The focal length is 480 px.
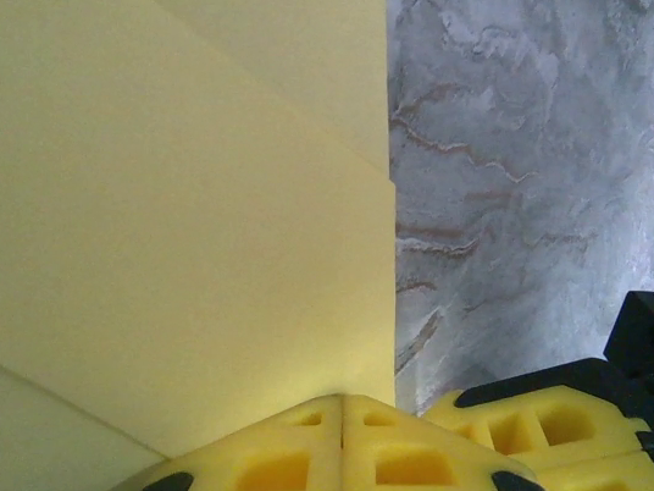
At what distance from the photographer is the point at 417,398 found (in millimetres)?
118

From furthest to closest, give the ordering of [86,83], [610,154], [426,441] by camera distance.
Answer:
[610,154]
[426,441]
[86,83]

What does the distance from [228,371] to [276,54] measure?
0.146 feet

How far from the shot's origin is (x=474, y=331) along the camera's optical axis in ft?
0.423

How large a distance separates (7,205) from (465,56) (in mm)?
78

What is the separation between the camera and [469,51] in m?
0.089

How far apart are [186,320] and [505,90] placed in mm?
82

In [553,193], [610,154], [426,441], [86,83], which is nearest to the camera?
[86,83]

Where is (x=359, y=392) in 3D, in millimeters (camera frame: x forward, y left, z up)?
(96, -6, -29)

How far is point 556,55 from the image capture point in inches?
4.49

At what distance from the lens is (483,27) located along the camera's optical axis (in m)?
0.090

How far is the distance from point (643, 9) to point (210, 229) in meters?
0.157

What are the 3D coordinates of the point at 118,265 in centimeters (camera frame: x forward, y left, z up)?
(5.4, 2.3, -0.2)

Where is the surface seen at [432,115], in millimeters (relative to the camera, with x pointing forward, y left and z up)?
(87, -19, 24)

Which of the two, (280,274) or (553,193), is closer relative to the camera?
(280,274)

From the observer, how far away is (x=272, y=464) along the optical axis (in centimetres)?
7.1

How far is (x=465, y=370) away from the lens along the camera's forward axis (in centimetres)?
13.3

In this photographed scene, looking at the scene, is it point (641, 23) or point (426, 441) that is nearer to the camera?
point (426, 441)

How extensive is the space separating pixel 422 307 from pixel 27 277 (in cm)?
7.8

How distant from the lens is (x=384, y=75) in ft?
0.248

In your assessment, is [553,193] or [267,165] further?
[553,193]

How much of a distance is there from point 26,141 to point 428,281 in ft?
0.263

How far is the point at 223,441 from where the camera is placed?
0.236 feet
